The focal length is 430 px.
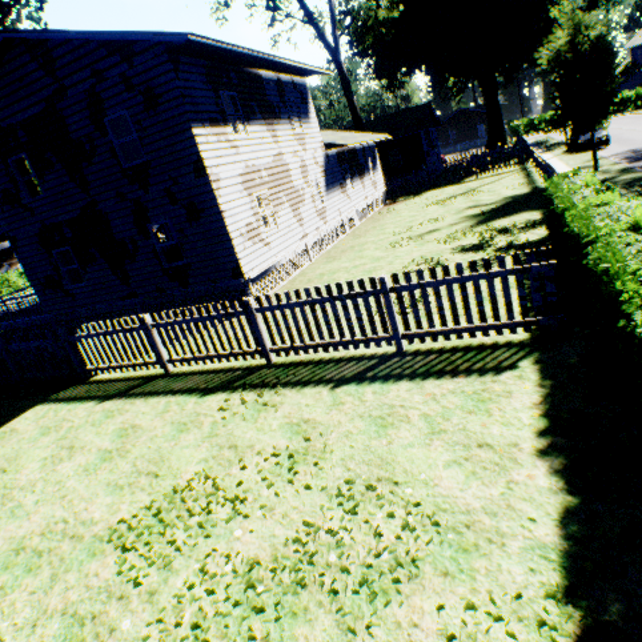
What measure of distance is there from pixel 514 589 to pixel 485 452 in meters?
1.77

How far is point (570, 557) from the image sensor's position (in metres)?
3.93

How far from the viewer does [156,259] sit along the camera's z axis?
15.3 meters

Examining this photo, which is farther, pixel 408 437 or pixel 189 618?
pixel 408 437

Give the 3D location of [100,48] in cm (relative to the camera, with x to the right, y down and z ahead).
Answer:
(-658, -819, 1264)

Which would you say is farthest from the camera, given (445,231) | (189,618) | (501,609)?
(445,231)

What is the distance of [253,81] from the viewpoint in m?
16.0

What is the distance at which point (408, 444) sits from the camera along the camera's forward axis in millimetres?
6025

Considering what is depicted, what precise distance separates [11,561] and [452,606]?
6.01 meters

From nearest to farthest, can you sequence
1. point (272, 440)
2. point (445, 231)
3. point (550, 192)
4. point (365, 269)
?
point (272, 440)
point (550, 192)
point (365, 269)
point (445, 231)

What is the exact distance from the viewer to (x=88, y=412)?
10554 millimetres

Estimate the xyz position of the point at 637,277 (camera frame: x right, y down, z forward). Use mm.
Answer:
(3637, -501, 4656)

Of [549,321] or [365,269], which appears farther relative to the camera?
[365,269]

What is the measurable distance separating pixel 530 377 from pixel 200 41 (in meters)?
11.9

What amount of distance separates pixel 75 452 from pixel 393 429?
6.43 meters

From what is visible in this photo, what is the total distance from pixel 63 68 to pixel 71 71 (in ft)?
1.03

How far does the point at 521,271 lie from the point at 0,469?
1073 centimetres

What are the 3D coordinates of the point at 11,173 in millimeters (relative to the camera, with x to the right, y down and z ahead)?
(-11378, -5483, 16109)

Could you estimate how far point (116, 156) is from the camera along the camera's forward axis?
14.1m

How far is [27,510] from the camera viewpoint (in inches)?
293

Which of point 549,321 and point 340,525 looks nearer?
point 340,525

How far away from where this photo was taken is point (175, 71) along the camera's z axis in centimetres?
1222

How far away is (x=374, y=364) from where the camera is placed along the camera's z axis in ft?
27.8
